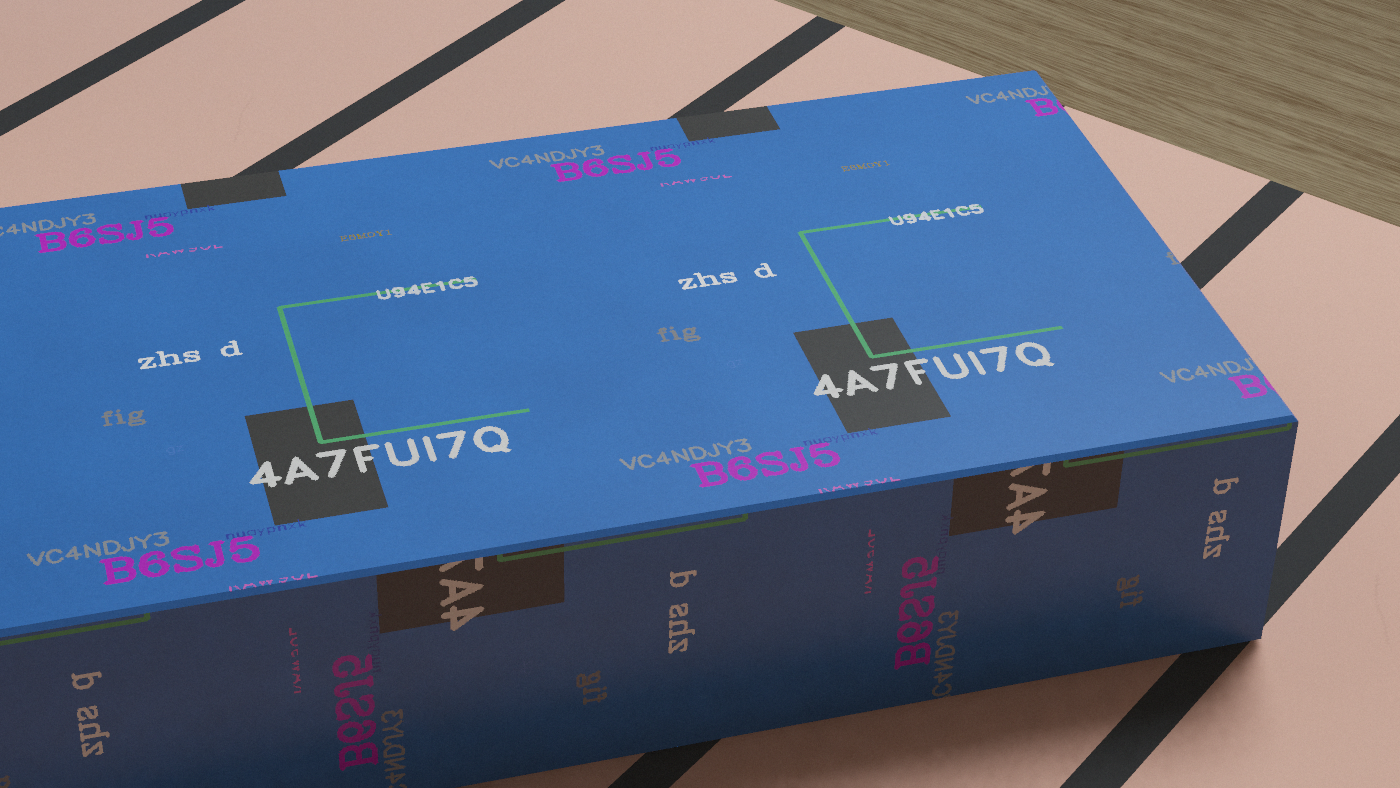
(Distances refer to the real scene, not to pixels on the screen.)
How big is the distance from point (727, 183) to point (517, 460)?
0.275 feet

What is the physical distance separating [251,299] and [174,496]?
5.1 centimetres

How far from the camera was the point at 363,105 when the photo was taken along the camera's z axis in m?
0.608

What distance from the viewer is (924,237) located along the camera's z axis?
489mm

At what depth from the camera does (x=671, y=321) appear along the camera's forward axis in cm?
46.8

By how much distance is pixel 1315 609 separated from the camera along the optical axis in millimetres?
485

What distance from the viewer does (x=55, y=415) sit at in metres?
0.445

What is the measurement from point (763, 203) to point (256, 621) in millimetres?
126

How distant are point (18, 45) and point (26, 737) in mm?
246

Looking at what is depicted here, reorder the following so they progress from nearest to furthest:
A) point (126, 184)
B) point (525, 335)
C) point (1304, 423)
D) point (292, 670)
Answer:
point (292, 670), point (525, 335), point (1304, 423), point (126, 184)

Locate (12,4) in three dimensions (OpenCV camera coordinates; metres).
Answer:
(-0.148, -0.084, 0.639)

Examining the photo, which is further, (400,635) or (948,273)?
(948,273)

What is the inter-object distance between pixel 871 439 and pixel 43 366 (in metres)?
0.128

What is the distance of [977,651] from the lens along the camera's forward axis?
461 mm

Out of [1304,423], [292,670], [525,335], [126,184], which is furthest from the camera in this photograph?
[126,184]

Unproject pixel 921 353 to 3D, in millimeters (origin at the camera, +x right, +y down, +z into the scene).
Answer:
(35, -6, 462)

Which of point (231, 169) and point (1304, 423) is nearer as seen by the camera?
point (1304, 423)

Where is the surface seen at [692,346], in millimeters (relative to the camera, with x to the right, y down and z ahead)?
(-1, -7, 463)

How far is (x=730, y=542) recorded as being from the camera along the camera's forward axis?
433 mm

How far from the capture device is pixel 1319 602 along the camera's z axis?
0.486 m

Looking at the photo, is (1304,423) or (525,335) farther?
(1304,423)

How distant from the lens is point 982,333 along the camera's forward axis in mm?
467

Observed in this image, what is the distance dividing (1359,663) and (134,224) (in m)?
0.211
